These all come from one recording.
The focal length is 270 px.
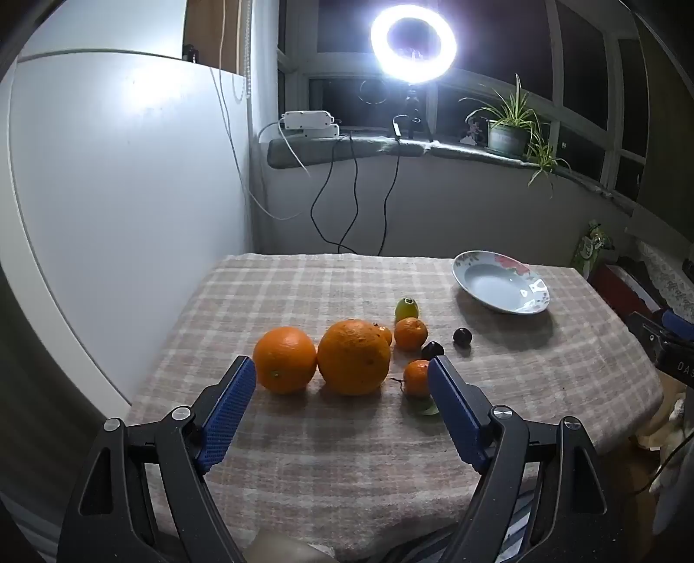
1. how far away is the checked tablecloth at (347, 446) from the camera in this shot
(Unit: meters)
0.208
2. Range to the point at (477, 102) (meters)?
1.063
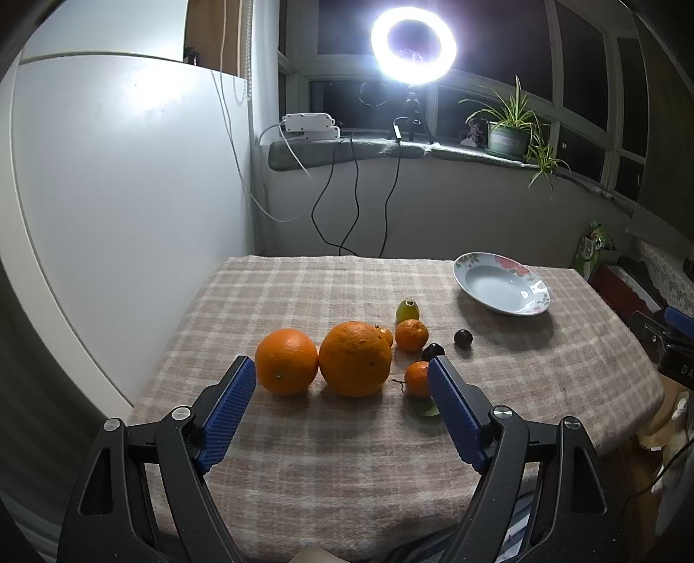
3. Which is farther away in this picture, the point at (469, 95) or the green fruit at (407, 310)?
point at (469, 95)
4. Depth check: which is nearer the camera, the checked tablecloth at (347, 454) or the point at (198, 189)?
checked tablecloth at (347, 454)
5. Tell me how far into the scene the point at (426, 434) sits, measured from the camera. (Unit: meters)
0.216
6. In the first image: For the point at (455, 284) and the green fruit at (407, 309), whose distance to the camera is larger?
point at (455, 284)
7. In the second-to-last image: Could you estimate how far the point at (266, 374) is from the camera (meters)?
0.223
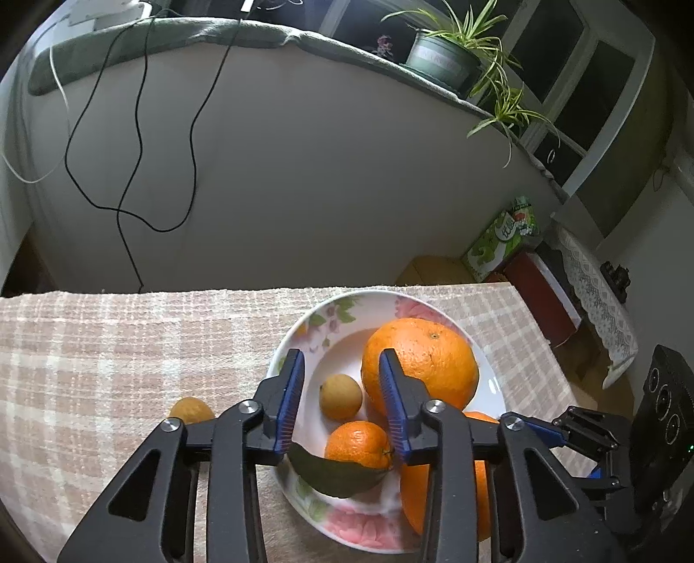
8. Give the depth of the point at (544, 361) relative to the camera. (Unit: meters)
0.281
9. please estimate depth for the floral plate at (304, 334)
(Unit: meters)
0.152
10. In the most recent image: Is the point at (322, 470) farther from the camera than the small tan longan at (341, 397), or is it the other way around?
small tan longan at (341, 397)
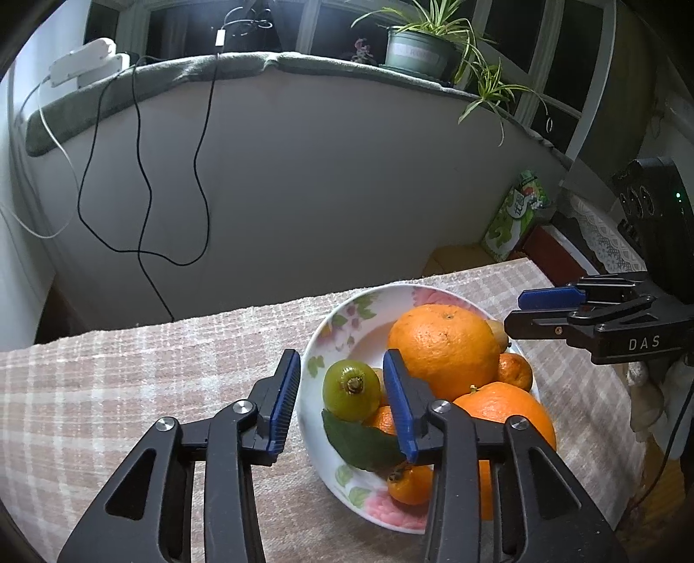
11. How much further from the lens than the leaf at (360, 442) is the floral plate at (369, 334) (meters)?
0.076
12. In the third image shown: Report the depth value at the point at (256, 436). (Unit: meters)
0.069
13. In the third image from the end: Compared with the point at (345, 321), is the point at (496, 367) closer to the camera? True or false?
True
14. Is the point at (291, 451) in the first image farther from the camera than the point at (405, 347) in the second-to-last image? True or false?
True
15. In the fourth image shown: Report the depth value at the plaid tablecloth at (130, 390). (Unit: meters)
0.134
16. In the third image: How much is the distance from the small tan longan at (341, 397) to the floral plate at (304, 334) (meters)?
0.042
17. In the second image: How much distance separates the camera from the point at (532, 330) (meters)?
0.324
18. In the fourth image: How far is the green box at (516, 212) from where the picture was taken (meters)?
0.666
